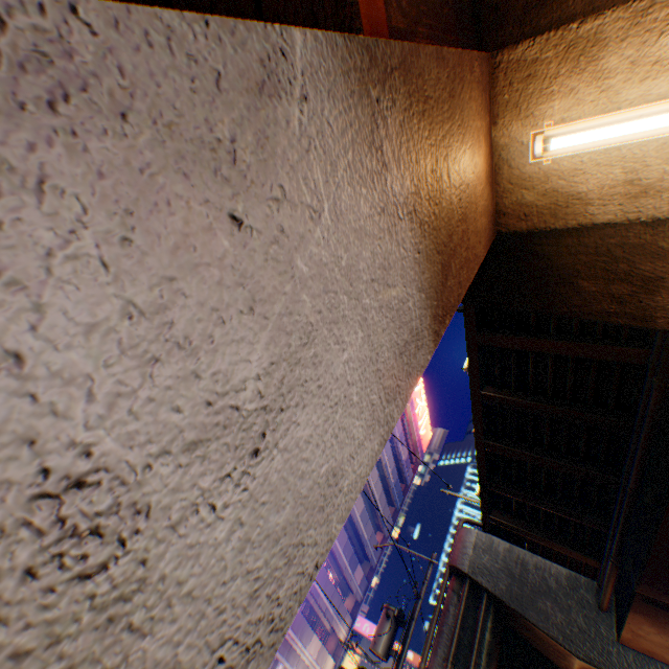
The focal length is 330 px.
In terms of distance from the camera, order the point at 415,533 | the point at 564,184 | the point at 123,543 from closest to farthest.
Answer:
1. the point at 123,543
2. the point at 564,184
3. the point at 415,533

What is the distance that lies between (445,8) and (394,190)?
254cm

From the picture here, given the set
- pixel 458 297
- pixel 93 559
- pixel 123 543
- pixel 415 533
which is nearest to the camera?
pixel 93 559

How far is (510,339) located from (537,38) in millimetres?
5567

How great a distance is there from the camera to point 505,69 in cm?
273

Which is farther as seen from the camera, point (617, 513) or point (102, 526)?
point (617, 513)

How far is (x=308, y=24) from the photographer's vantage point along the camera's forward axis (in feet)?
4.89

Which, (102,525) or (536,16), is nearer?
(102,525)

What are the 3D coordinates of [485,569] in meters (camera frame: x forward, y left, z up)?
(10.39, -4.69, -7.29)

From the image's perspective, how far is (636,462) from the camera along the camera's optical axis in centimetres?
616

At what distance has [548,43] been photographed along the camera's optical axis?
2537mm

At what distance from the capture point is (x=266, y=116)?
0.83 meters

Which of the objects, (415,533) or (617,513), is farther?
(415,533)

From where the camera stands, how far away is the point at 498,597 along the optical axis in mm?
9727

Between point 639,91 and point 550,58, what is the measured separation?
677 mm

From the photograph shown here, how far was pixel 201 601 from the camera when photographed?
0.76m

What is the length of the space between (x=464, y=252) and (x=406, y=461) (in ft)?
130

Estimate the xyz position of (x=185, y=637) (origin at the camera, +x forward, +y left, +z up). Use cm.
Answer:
(73, 33, -66)

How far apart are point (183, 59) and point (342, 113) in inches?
22.7

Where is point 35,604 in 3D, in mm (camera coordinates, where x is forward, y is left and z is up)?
(511, 458, -413)

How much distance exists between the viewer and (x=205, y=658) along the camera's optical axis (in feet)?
2.56

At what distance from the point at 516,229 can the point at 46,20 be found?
144 inches

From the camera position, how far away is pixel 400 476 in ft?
130
